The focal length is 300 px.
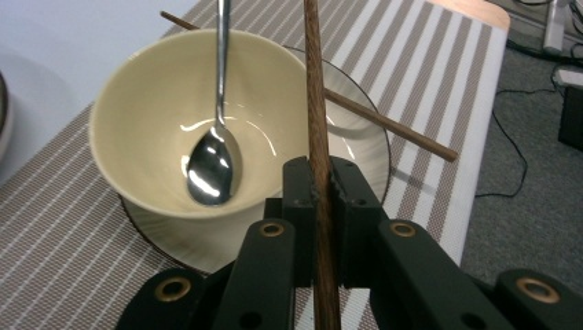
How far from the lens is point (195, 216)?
0.433 ft

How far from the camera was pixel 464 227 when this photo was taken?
0.715ft

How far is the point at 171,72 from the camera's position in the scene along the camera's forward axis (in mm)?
189

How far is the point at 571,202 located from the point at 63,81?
133.9 cm

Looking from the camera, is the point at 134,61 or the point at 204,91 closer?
the point at 134,61

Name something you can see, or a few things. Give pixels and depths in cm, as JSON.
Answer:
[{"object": "saucer", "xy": [358, 147], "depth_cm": 22.4}, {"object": "metal spoon", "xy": [212, 161], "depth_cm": 18.2}, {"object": "brown chopstick", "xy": [314, 83], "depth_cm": 12.6}, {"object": "cream bowl", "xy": [150, 88], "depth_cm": 18.3}]

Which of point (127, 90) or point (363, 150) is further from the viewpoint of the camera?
point (363, 150)

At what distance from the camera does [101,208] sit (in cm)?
20.2

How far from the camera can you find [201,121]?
8.52 inches

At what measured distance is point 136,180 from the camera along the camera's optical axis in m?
0.16

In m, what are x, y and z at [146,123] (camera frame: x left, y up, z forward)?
(0.090, 0.026, 0.186)

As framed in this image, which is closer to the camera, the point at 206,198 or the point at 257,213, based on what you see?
the point at 206,198

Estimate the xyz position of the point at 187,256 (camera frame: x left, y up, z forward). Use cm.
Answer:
(5.8, -5.2, 16.8)

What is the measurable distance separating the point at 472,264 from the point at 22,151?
1010 mm

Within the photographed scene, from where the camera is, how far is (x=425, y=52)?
0.30m

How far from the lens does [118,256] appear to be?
0.19 m

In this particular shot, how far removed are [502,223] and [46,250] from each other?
1.10m

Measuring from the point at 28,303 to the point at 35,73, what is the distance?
18.4cm
